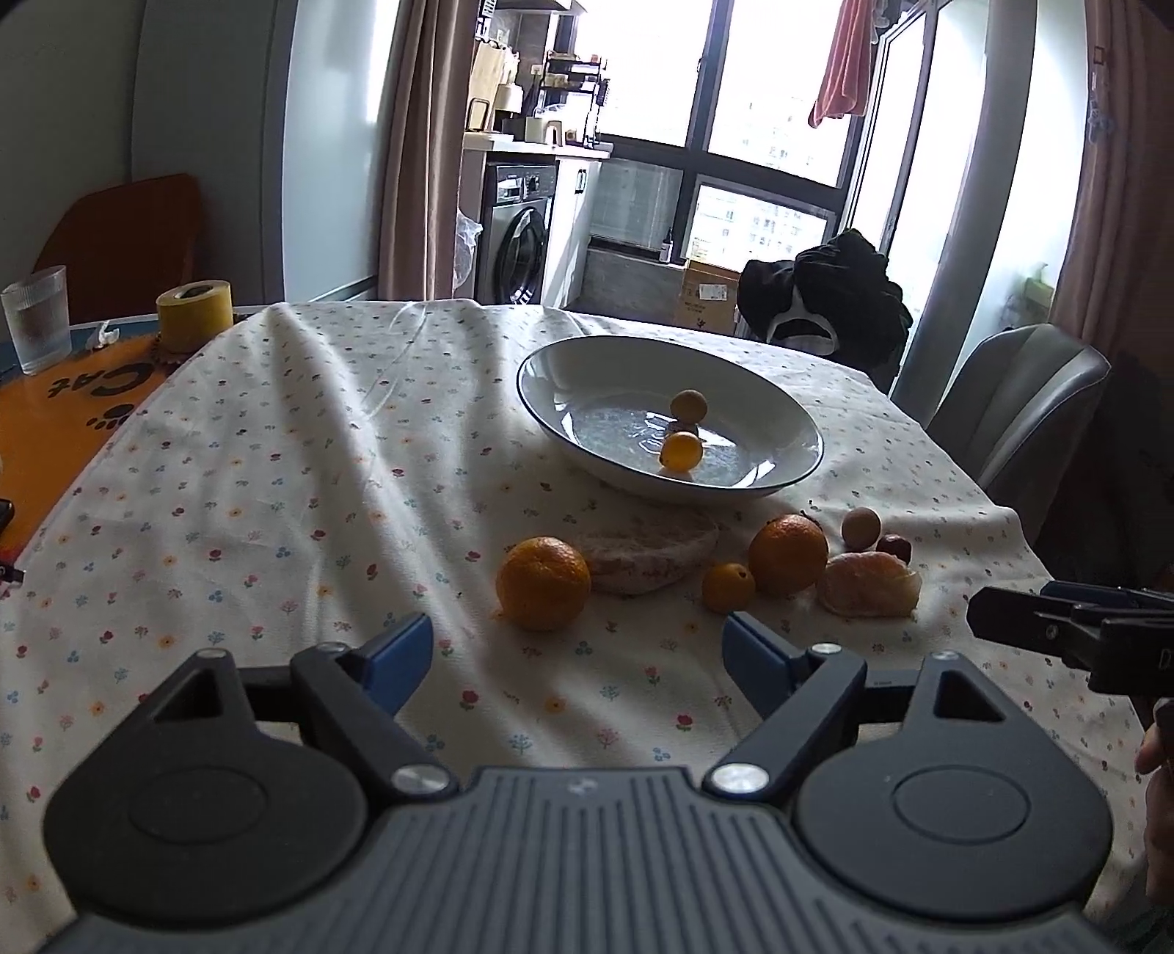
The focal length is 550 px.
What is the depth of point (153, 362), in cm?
37.7
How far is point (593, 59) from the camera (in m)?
2.125
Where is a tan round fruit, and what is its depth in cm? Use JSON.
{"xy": [860, 527], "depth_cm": 30.2}
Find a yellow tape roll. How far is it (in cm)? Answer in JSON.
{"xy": [194, 312], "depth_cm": 38.6}
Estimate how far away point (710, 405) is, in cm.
40.6
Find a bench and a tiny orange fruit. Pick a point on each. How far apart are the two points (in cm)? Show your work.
Bench: pixel (242, 470), depth ≈ 27.5 cm
Tiny orange fruit: pixel (728, 588), depth ≈ 24.2 cm
Offset across the image ≈ 27.0 cm
Depth offset = 27.5 - 24.2 = 3.3 cm
Straight-line distance = sqrt(offset across the image^2 + depth offset^2) = sqrt(27.0^2 + 3.3^2) = 27.2 cm
